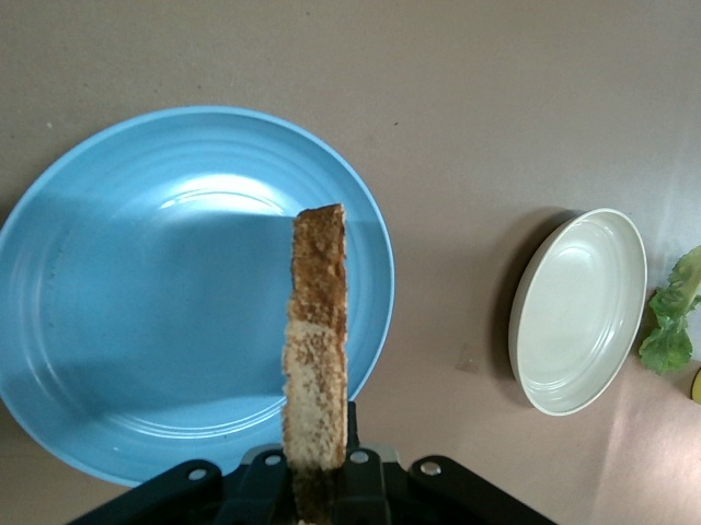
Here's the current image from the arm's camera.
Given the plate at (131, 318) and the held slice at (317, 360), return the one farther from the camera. The plate
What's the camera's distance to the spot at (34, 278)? ~18.0 cm
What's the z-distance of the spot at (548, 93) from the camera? ~34.3 cm
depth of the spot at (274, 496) ~9.7 cm
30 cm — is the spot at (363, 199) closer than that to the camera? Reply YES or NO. YES
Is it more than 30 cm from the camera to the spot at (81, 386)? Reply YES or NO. NO
